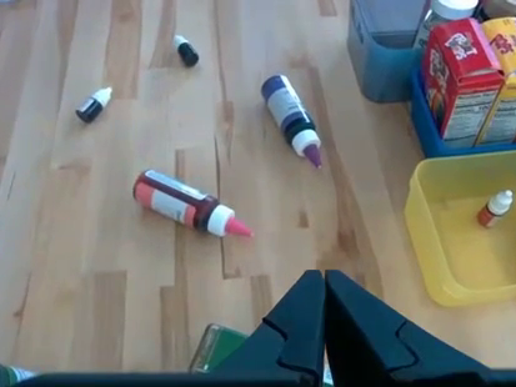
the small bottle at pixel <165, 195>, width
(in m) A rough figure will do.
That'd be about 0.03 metres.
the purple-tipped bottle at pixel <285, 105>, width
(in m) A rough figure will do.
That'd be about 0.03 metres.
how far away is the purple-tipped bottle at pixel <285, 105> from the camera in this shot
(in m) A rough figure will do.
It's about 0.43 metres away.
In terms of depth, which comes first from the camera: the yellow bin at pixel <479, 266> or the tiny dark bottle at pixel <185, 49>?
The closer one is the yellow bin.
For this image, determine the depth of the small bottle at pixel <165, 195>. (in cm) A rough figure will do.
The small bottle at pixel <165, 195> sits about 37 centimetres away.
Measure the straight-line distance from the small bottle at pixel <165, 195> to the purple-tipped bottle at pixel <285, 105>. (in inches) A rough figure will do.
6 inches or so.
